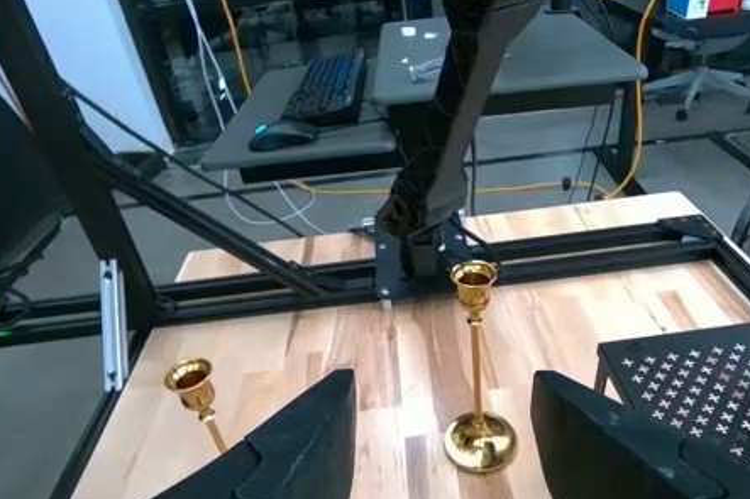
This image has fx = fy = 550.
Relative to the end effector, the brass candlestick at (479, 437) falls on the right.
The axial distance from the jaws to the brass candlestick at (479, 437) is 0.33 m.
